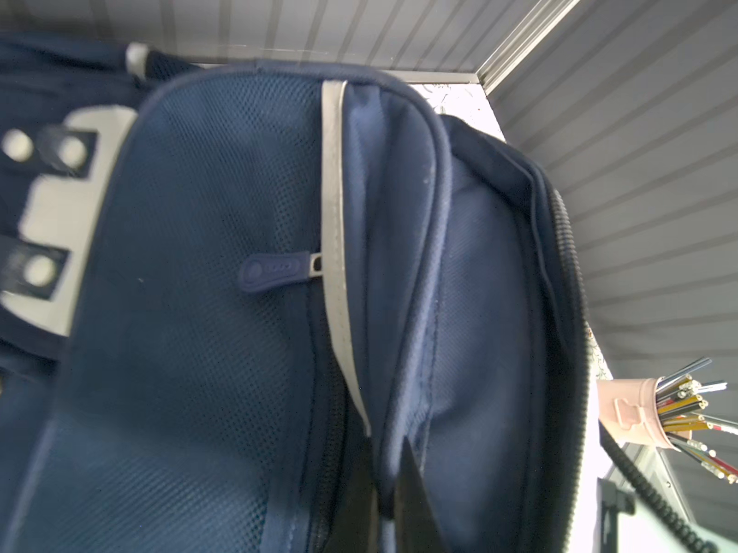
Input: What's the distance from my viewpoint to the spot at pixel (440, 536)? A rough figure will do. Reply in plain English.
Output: 2 inches, roughly.
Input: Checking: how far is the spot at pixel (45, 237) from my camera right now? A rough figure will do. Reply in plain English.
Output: Looks like 8 inches.
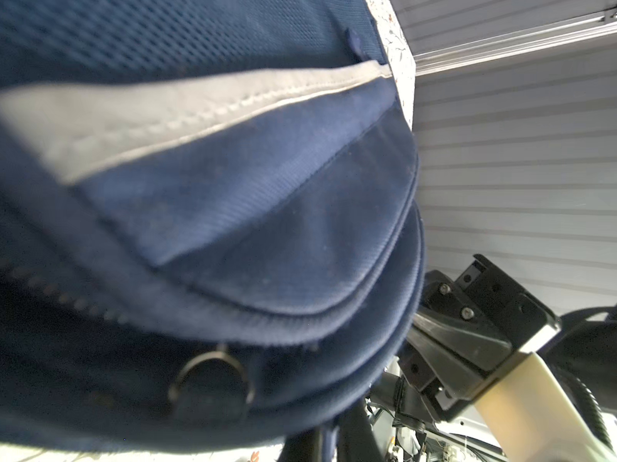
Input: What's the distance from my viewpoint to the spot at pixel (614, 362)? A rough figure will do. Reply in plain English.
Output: 6 inches, roughly.
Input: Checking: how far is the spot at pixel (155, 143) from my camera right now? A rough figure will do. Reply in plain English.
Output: Looks like 2 inches.
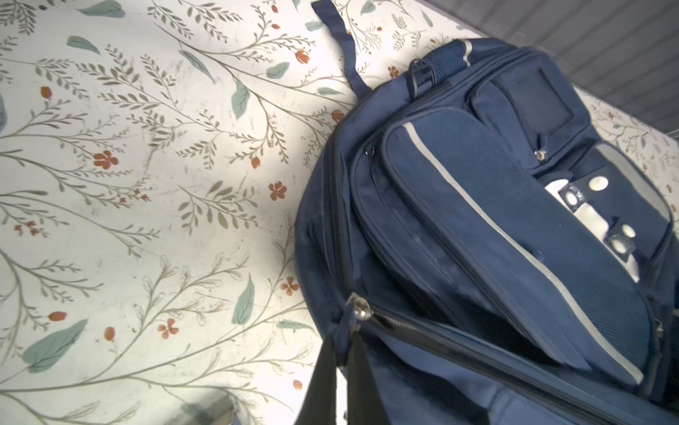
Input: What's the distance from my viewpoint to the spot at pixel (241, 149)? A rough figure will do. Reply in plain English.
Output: 8 inches, roughly.
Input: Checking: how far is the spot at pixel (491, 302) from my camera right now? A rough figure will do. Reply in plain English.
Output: Looks like 6 inches.
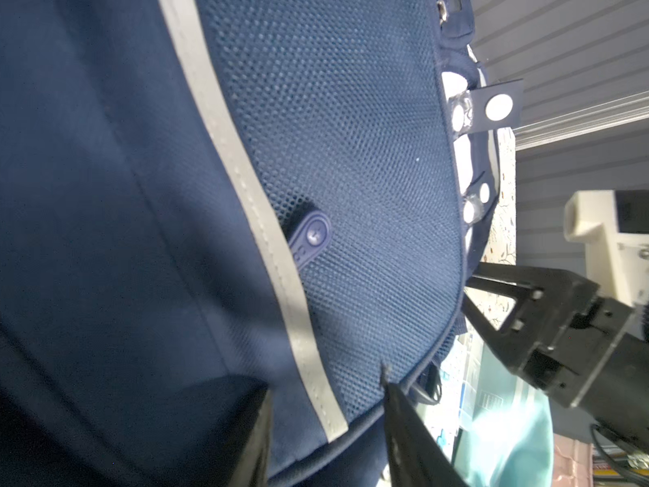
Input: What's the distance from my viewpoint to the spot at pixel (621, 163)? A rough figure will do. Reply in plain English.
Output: 22 inches, roughly.
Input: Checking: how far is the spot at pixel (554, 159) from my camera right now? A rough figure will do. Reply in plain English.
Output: Looks like 25 inches.
